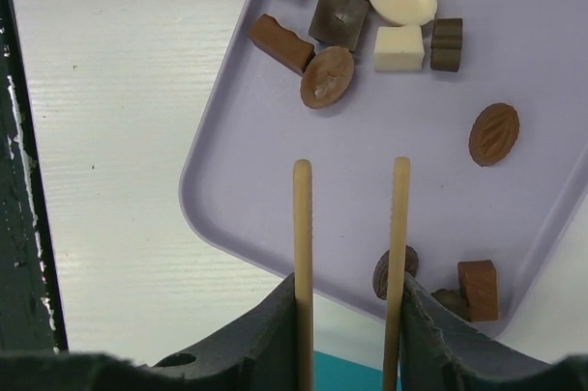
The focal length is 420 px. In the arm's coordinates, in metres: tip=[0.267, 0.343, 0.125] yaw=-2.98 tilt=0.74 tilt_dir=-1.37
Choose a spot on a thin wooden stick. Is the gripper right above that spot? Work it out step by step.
Thin wooden stick: at (391, 314)
Spot straight below the gripper: (357, 233)
Offset right in the image ≈ 0.013 m
Offset up in the image ≈ -0.004 m
Image right, in the arm's axes = (cos(yaw), sin(yaw)) = (cos(-2.98), sin(-2.98)) = (-0.987, -0.161)
Image up, in the arm's axes = (-sin(yaw), cos(yaw)) = (0.161, -0.987)
Move = offset right × image right + offset up × image up = 0.013 × (-0.987, -0.161) + (-0.004) × (0.161, -0.987) = (-0.013, 0.002) m
Goal = tip + move = (0.267, 0.343) + (-0.013, 0.002) = (0.254, 0.345) m
Length of the move = √((-0.013)² + 0.002²) = 0.013 m
Lined up (within 0.02 m)? 0.013 < 0.02, so yes
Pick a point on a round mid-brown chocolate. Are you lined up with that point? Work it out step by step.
Round mid-brown chocolate: at (329, 71)
Spot straight below the gripper: (357, 233)
Offset right in the image ≈ -0.015 m
Offset up in the image ≈ 0.092 m
Image right, in the arm's axes = (cos(yaw), sin(yaw)) = (cos(-2.98), sin(-2.98)) = (-0.987, -0.161)
Image up, in the arm's axes = (-sin(yaw), cos(yaw)) = (0.161, -0.987)
Move = offset right × image right + offset up × image up = -0.015 × (-0.987, -0.161) + 0.092 × (0.161, -0.987) = (0.030, -0.088) m
Goal = tip + move = (0.267, 0.343) + (0.030, -0.088) = (0.297, 0.255) m
Length of the move = √(0.030² + (-0.088)²) = 0.093 m
Lined up (within 0.02 m)? 0.093 ≥ 0.02, so no
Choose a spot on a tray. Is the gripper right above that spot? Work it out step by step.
Tray: at (559, 58)
Spot straight below the gripper: (357, 233)
Offset right in the image ≈ 0.114 m
Offset up in the image ≈ 0.102 m
Image right, in the arm's axes = (cos(yaw), sin(yaw)) = (cos(-2.98), sin(-2.98)) = (-0.987, -0.161)
Image up, in the arm's axes = (-sin(yaw), cos(yaw)) = (0.161, -0.987)
Move = offset right × image right + offset up × image up = 0.114 × (-0.987, -0.161) + 0.102 × (0.161, -0.987) = (-0.096, -0.119) m
Goal = tip + move = (0.267, 0.343) + (-0.096, -0.119) = (0.171, 0.224) m
Length of the move = √((-0.096)² + (-0.119)²) = 0.153 m
Lined up (within 0.02 m)? 0.153 ≥ 0.02, so no
